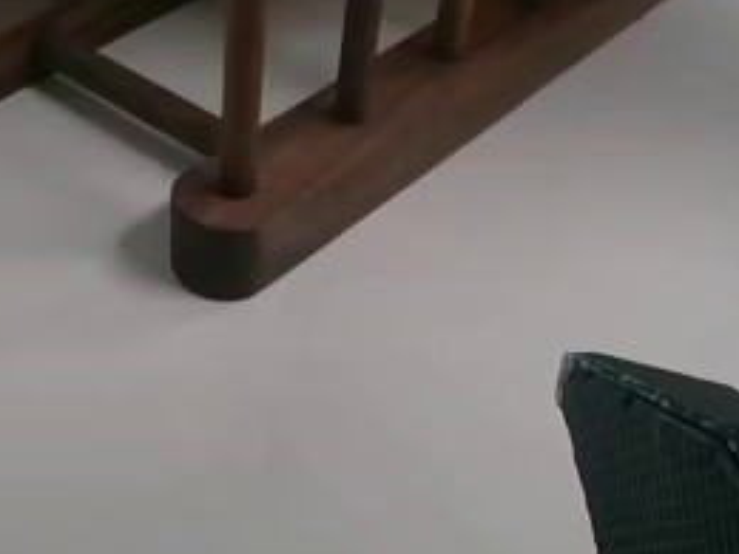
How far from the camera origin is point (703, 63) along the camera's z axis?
322 mm

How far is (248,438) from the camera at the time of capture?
20.1cm

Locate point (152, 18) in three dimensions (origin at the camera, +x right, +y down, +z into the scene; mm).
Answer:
(-60, -72, 307)

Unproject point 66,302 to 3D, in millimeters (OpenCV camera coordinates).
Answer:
(-61, 5, 221)

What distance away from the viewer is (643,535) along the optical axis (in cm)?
9.3

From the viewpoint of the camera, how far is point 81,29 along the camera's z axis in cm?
28.5

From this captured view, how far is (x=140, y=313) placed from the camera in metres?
0.221

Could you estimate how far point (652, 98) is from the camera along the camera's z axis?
1.005 feet

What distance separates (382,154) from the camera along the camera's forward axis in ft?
0.812

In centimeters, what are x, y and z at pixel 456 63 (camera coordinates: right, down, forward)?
(1.9, -5.0, 27.2)

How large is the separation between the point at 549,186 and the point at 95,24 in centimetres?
12.2

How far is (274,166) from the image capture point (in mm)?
234

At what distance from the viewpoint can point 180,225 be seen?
22.2 cm
